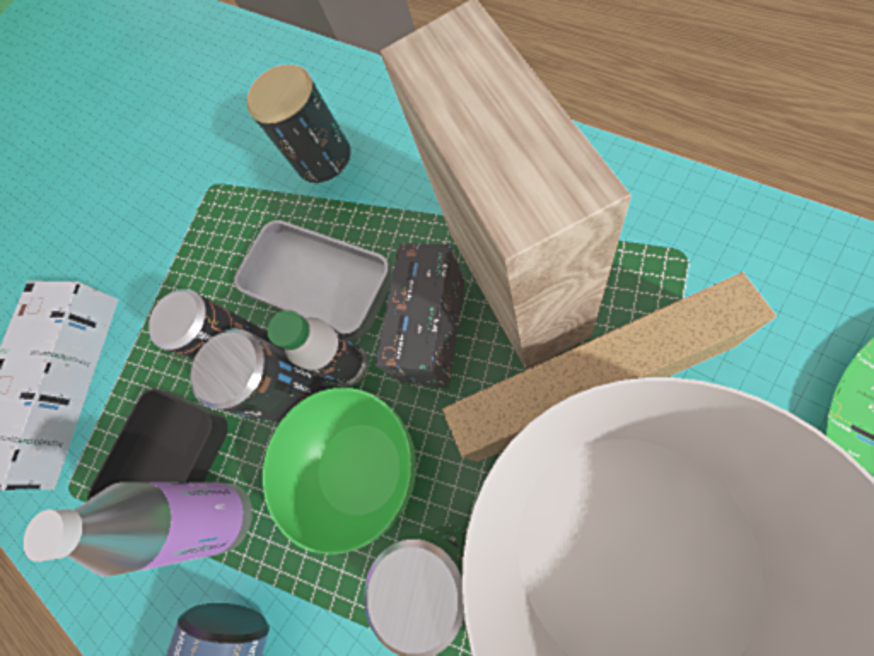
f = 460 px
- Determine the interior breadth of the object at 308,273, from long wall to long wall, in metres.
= 0.086
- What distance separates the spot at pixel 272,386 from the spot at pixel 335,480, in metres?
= 0.118
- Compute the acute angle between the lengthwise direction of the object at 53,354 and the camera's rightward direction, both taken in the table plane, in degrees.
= 83
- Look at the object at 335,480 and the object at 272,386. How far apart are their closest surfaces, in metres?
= 0.005
